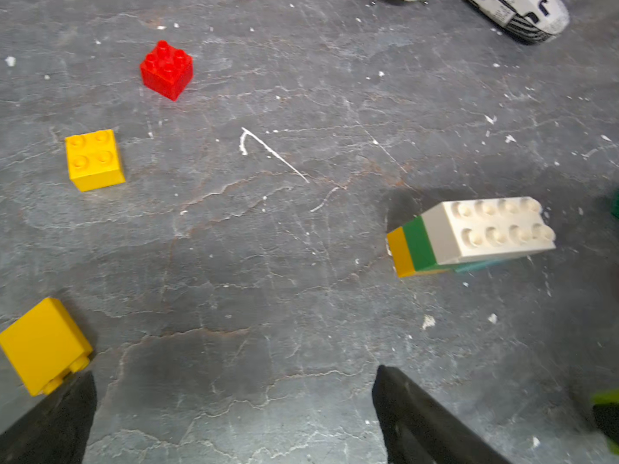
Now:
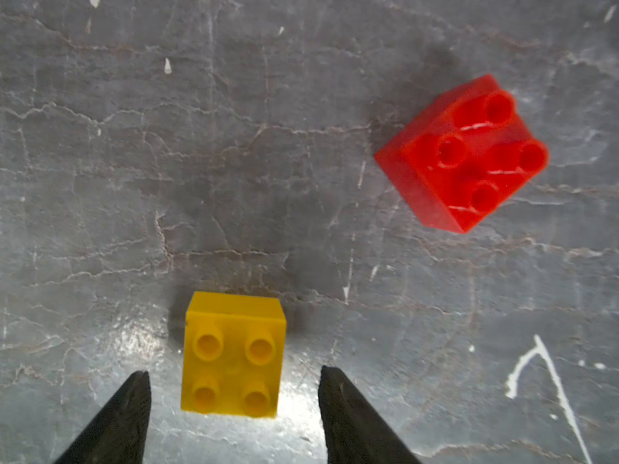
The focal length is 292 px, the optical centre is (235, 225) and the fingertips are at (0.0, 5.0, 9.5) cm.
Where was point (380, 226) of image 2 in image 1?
[156, 106]
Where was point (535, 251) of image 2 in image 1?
[225, 98]
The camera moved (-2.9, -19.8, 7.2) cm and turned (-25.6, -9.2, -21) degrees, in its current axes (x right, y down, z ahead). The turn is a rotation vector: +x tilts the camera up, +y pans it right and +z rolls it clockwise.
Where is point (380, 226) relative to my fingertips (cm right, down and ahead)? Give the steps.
Match in image 1: (156, 106)
Lens distortion: small
Without the rotation = (156, 106) rotated by (25.6, 9.2, 21) degrees = (278, -111)
Disparity in y = -111 - 226 = -337 px
Pixels from centre = -111 - 225 = -336 px
Depth = (focal length * move down - pixels from centre * move ahead) / disparity = (292 * (-19.8) - (-336) * 7.2) / (-337) = (-5781.6 - (-2419.2)) / (-337) = -3362.4 / (-337) = 10.0 cm
Right of the camera = (x - centre x) * depth / focal length = (380 - 235) * 10.0 / 292 = 5.0 cm
Down from the camera = (y - centre y) * depth / focal length = (226 - 225) * 10.0 / 292 = 0.0 cm
From the fingertips = (right, down, depth) - fingertips = (5.0, 0.0, 10.0) - (0.0, 5.0, 9.5) = (5.0, -5.0, 0.5) cm
If I closed now, would that point be between the fingertips? no
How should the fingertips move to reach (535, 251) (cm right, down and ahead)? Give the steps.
Match in image 1: (225, 98)
Lens distortion: small
Without the rotation = (225, 98) rotated by (25.6, 9.2, 21) degrees = (375, -97)
Disparity in y = -97 - 251 = -348 px
Pixels from centre = -97 - 225 = -322 px
Depth = (focal length * move down - pixels from centre * move ahead) / disparity = (292 * (-19.8) - (-322) * 7.2) / (-348) = (-5781.6 - (-2318.4)) / (-348) = -3463.2 / (-348) = 10.0 cm
Right of the camera = (x - centre x) * depth / focal length = (535 - 235) * 10.0 / 292 = 10.3 cm
Down from the camera = (y - centre y) * depth / focal length = (251 - 225) * 10.0 / 292 = 0.9 cm
From the fingertips = (right, down, depth) - fingertips = (10.3, 0.9, 10.0) - (0.0, 5.0, 9.5) = (10.3, -4.1, 0.5) cm
If I closed now, would that point be between the fingertips? no
